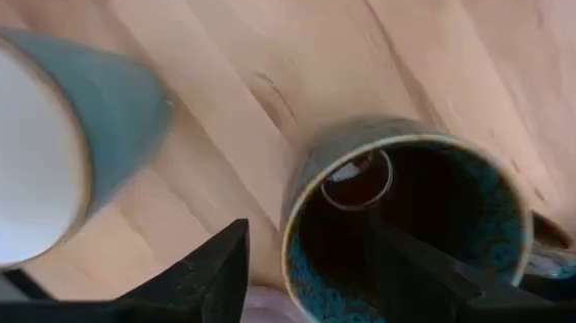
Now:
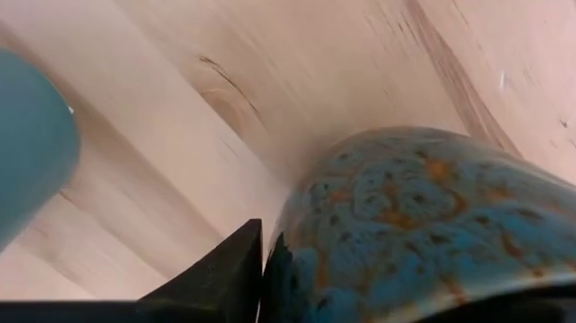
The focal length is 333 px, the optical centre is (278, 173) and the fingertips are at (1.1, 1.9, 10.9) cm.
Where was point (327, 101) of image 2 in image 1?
[337, 106]
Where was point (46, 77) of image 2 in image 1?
[157, 81]
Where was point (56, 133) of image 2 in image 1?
[153, 117]
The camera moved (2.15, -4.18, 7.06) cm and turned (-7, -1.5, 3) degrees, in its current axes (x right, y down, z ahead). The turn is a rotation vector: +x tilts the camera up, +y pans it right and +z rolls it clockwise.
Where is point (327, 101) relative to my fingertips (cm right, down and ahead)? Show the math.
Match in image 1: (337, 106)
Lens distortion: small
With the camera's turn undone = (337, 106) rotated by (7, 1.5, -3) degrees = (343, 59)
Parallax in y = 59 - 101 = -42 px
Pixels from centre = 59 - 173 = -114 px
Depth = (focal length * move down - pixels from centre * move ahead) / parallax = (333 * (-4.18) - (-114) * 7.06) / (-42) = (-1391.94 - (-804.84)) / (-42) = -587.1 / (-42) = 14.0 cm
Right of the camera = (x - centre x) * depth / focal length = (327 - 278) * 14.0 / 333 = 2.1 cm
Down from the camera = (y - centre y) * depth / focal length = (101 - 173) * 14.0 / 333 = -3.0 cm
From the fingertips = (right, down, depth) - fingertips = (2.1, -3.0, 14.0) - (1.1, 1.9, 10.9) = (1.0, -4.9, 3.1) cm
Is that point where the fingertips would close? no
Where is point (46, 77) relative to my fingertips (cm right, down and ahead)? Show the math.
Match in image 1: (157, 81)
Lens distortion: small
With the camera's turn undone = (157, 81) rotated by (7, 1.5, -3) degrees = (156, 43)
Parallax in x = 156 - 46 = 110 px
Pixels from centre = 156 - 278 = -122 px
Depth = (focal length * move right - pixels from centre * move ahead) / parallax = (333 * 2.15 - (-122) * 7.06) / 110 = (715.95 - (-861.32)) / 110 = 1577.27 / 110 = 14.3 cm
Right of the camera = (x - centre x) * depth / focal length = (46 - 278) * 14.3 / 333 = -10.0 cm
Down from the camera = (y - centre y) * depth / focal length = (77 - 173) * 14.3 / 333 = -4.1 cm
From the fingertips = (right, down, depth) - fingertips = (-10.0, -4.1, 14.3) - (1.1, 1.9, 10.9) = (-11.1, -6.0, 3.4) cm
Is that point where the fingertips would close? no
